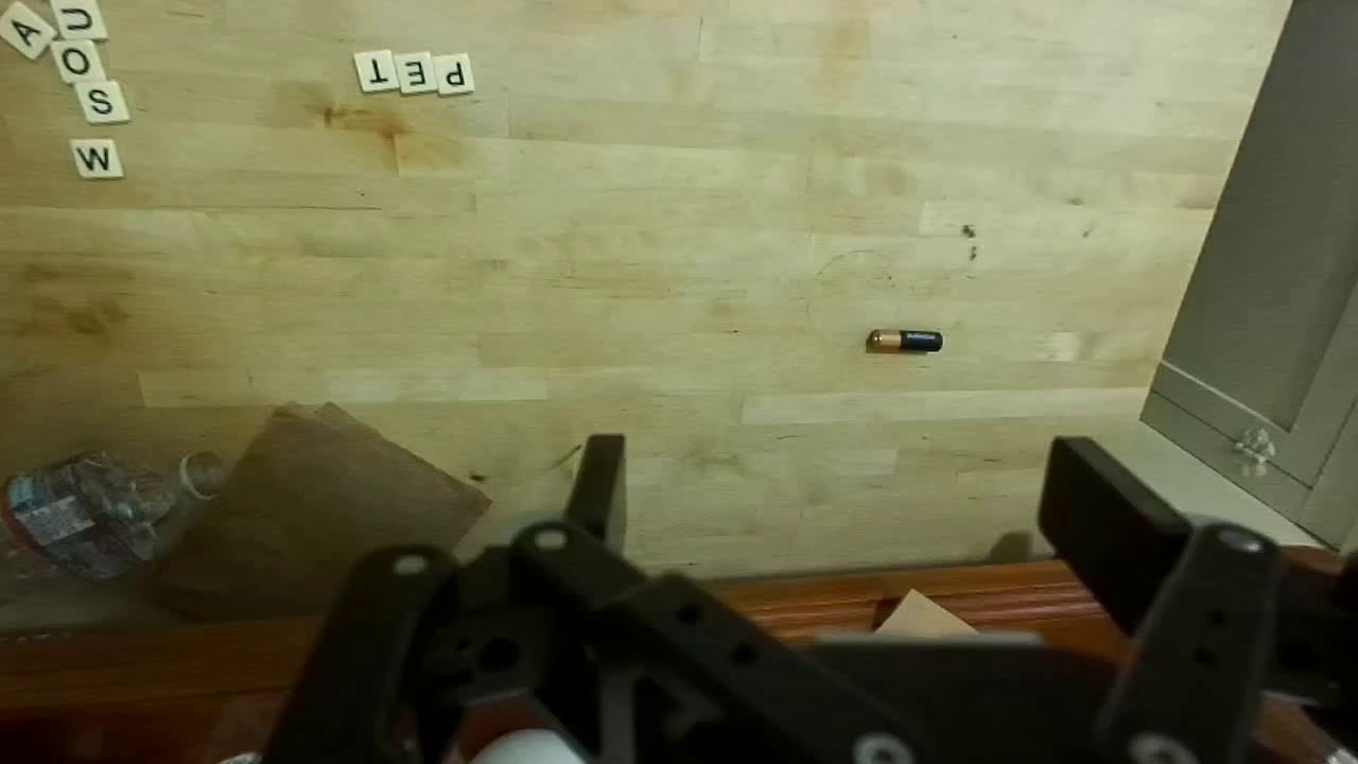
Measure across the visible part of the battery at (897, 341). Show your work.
Physical size ≈ 5.6 cm
Endpoints: (865, 341), (943, 341)
Size in the image = 943 − 865 = 78 px
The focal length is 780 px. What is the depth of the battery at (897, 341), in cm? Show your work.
Depth = focal length × physical size ÷ size in the image = 780 × 5.6 ÷ 78 = 56.0 cm
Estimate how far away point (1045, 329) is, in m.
0.57
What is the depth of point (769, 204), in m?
0.48
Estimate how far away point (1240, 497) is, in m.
1.02
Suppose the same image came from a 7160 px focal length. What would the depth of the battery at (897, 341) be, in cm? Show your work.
Depth = focal length × physical size ÷ size in the image = 7160 × 5.6 ÷ 78 = 514.1 cm
